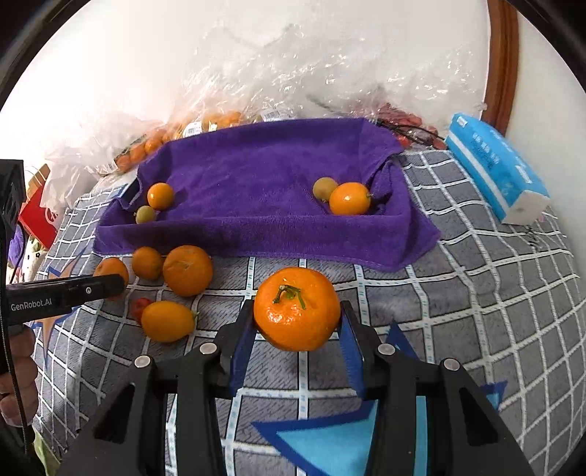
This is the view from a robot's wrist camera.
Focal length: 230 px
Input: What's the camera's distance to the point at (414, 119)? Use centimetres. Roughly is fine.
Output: Depth: 28 centimetres.
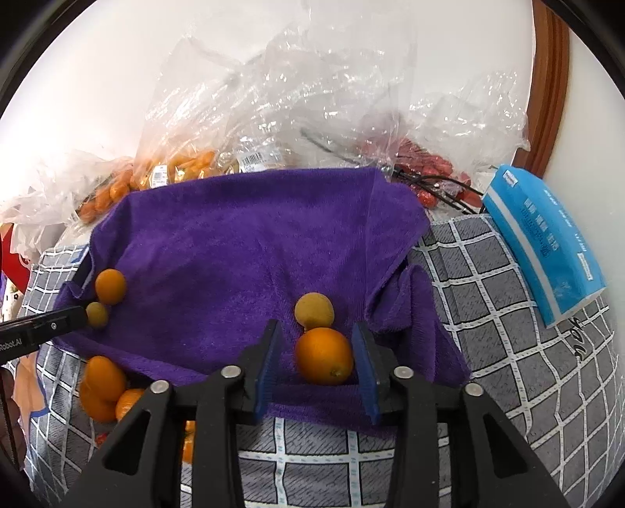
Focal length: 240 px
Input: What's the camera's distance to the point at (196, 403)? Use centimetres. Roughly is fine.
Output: Depth: 6 centimetres.
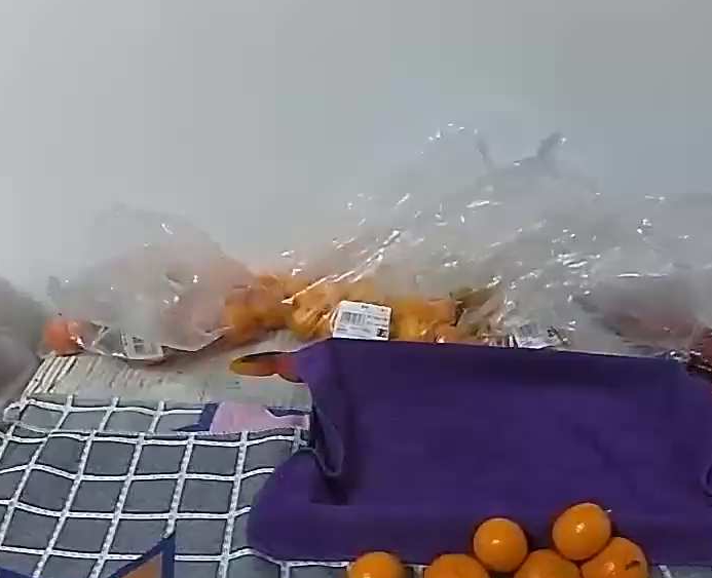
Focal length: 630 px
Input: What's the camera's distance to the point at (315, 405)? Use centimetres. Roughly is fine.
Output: Depth: 46 centimetres.
